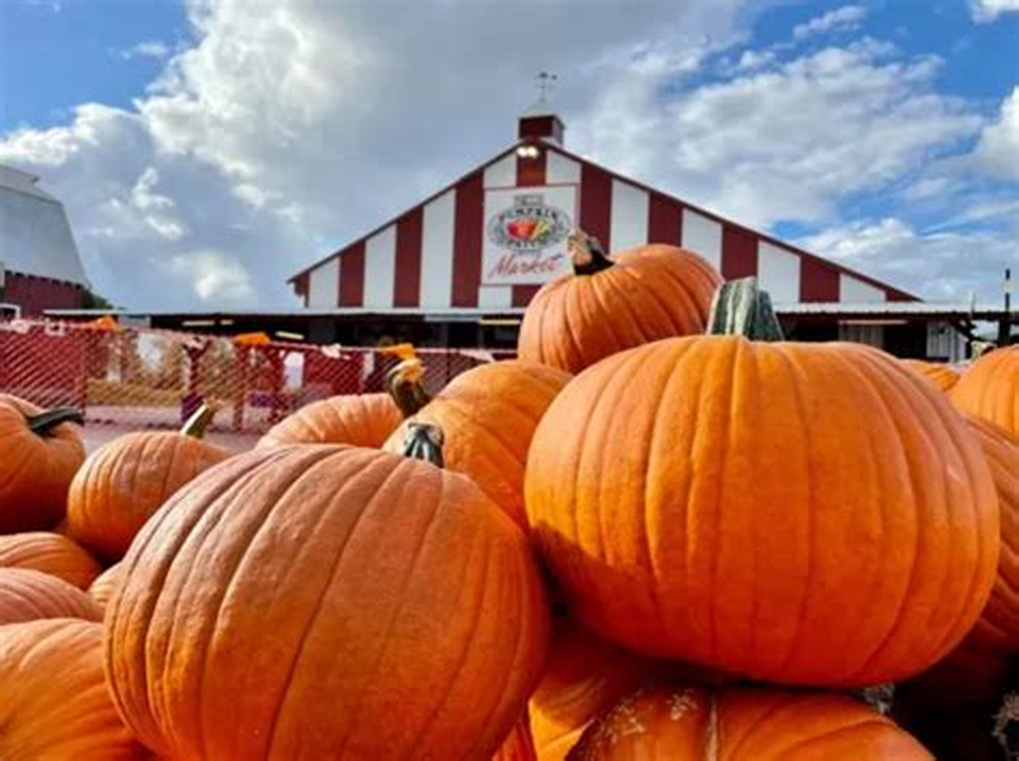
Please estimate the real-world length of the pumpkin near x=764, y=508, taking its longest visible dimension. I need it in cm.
Tip to tip, the pumpkin near x=764, y=508 measures about 35.8 cm.
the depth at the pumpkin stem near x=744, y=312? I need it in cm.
The pumpkin stem near x=744, y=312 sits 102.2 cm from the camera.
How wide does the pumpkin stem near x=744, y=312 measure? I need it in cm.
The pumpkin stem near x=744, y=312 is approximately 4.8 cm in width.
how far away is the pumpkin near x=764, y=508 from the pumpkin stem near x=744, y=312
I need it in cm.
The pumpkin near x=764, y=508 lies at a distance from the pumpkin stem near x=744, y=312 of about 15.9 cm.
